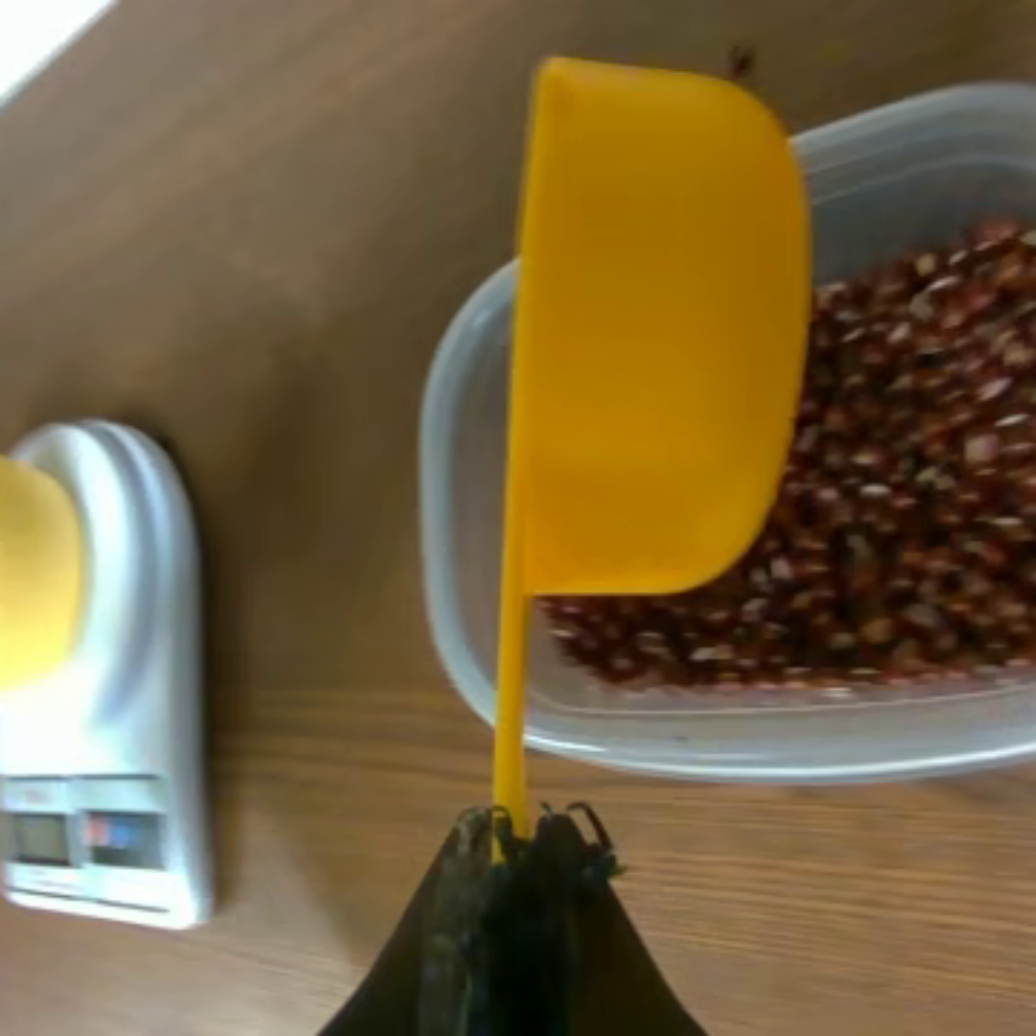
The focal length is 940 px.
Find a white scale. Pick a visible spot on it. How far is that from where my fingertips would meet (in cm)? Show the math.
Where the fingertips would meet: pixel (525, 859), depth ~ 9.5 cm
White scale: pixel (96, 732), depth ~ 40.3 cm
Ahead = object depth - fingertip depth = 40.3 - 9.5 = 30.8 cm
Right of the fingertips ~ -18.7 cm
Down from the fingertips ~ 5.9 cm
Distance = sqrt(ahead**2 + right**2 + down**2) = sqrt(30.8**2 + (-18.7)**2 + 5.9**2) = 36.5 cm
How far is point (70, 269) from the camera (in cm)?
52.4
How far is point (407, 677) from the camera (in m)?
0.329
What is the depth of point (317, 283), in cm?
38.6
